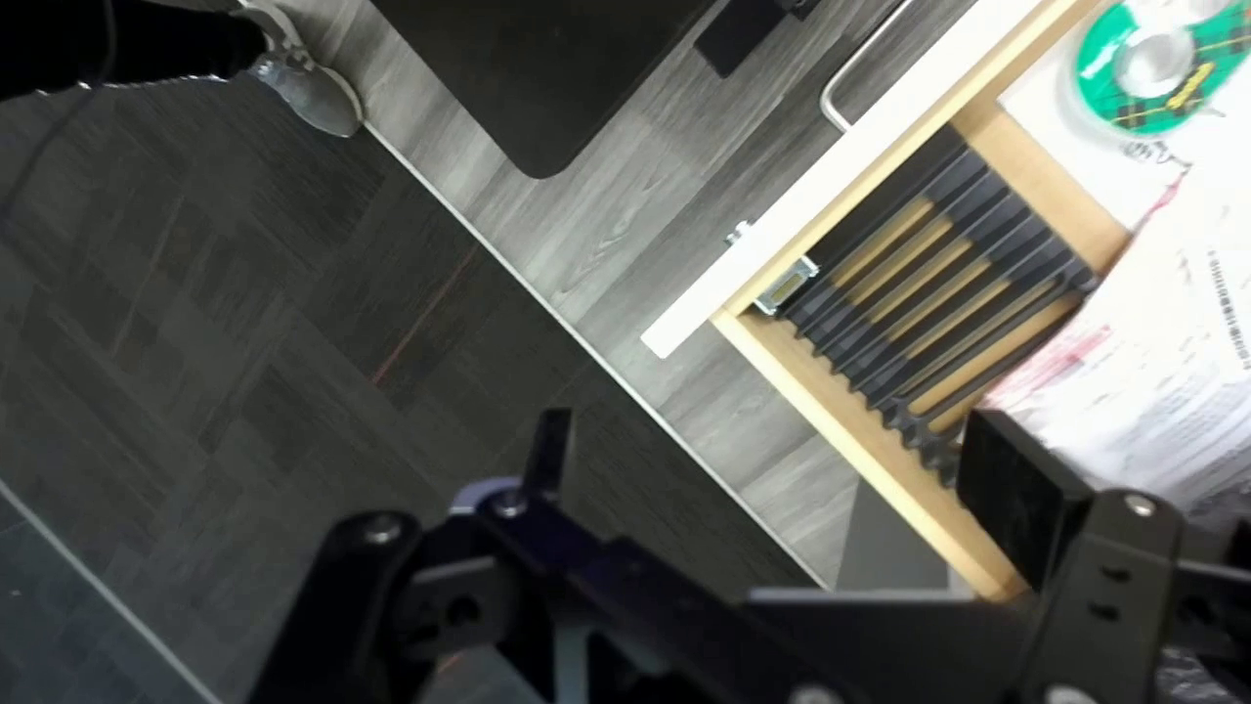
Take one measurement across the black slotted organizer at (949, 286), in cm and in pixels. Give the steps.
Physical size ≈ 14.6 cm
Edge pixels: (856, 391), (1036, 214)
Apparent size = √((1036 - 856)² + (391 - 214)²) = 252 px
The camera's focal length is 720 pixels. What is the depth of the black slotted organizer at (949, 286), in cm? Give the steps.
Distance = focal length · physical size / apparent size = 720 · 14.6 / 252 = 41.7 cm
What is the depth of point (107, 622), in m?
2.370
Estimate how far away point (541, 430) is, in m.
0.144
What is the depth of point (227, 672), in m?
2.240
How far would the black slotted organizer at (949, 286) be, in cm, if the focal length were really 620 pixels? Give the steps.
Distance = focal length · physical size / apparent size = 620 · 14.6 / 252 = 35.9 cm
